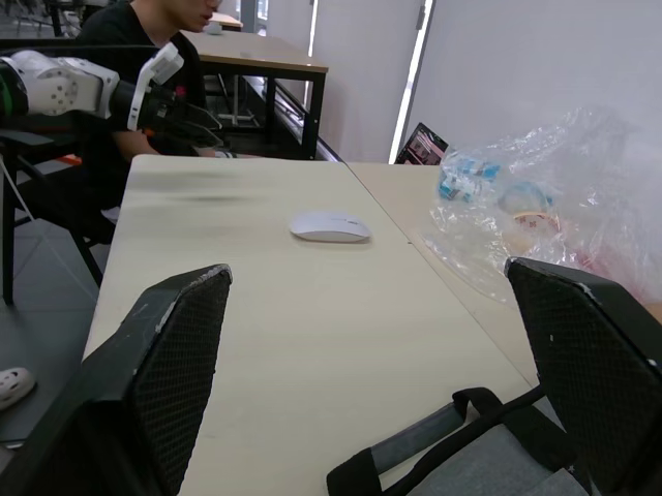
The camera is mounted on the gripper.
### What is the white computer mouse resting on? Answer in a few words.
A pale cream tabletop

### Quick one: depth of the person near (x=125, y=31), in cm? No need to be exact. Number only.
89

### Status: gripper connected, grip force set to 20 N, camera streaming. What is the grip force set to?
20 N

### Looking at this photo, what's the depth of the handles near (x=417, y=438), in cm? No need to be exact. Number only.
31

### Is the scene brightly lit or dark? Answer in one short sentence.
The scene is brightly lit.

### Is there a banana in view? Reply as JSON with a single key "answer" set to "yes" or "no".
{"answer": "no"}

